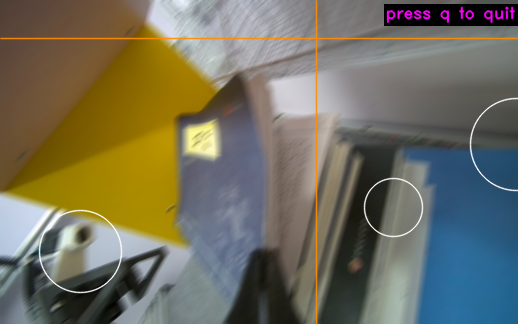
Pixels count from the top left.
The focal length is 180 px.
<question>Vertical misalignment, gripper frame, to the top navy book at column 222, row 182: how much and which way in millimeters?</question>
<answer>That's 10 mm up, gripper frame.</answer>
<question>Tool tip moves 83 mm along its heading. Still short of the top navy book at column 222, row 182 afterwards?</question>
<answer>nope</answer>
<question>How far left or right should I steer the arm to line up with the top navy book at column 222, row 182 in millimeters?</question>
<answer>Maybe 28 mm left.</answer>
